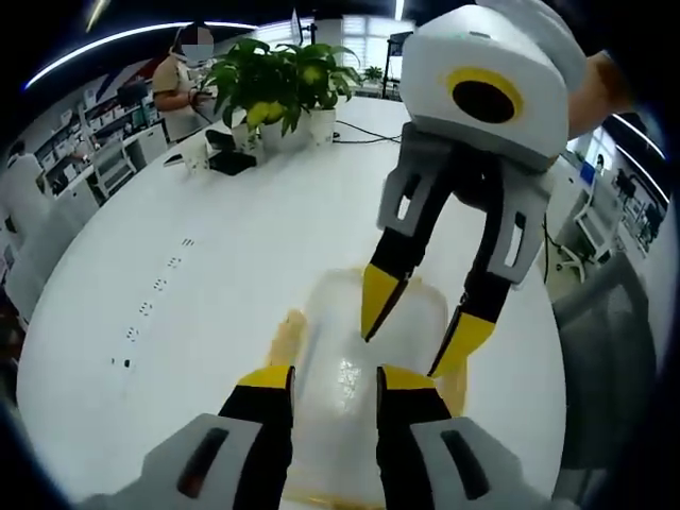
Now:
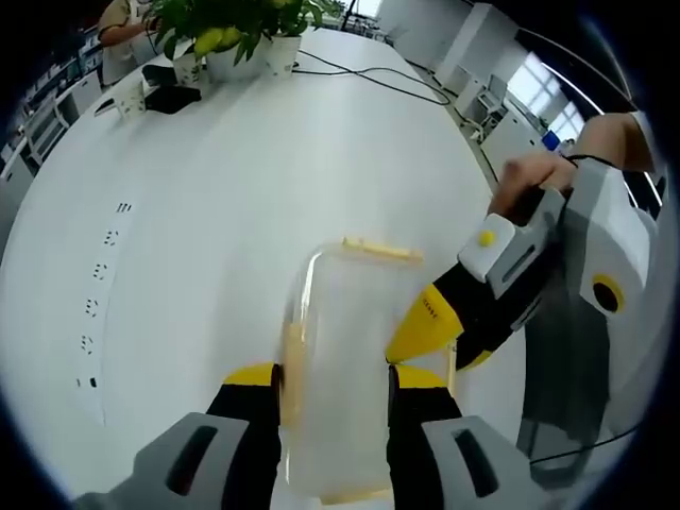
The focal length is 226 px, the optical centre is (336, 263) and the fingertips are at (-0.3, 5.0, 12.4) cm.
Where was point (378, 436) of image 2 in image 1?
[371, 439]
